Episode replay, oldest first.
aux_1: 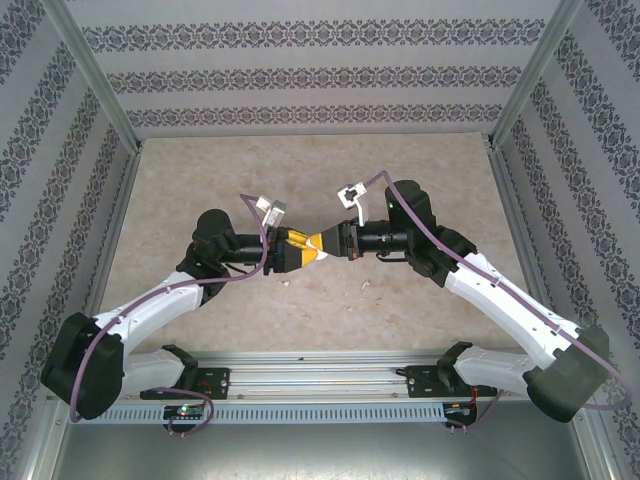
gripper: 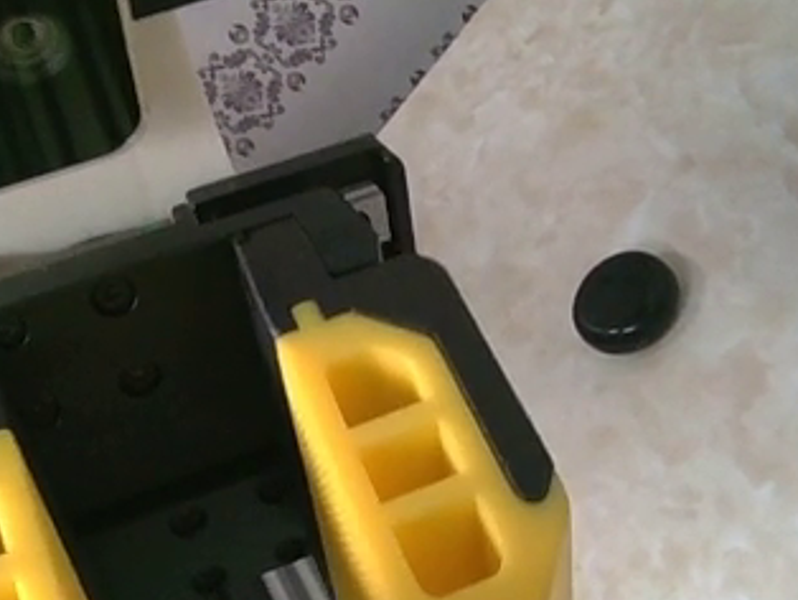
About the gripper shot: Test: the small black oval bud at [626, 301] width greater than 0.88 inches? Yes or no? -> Yes.
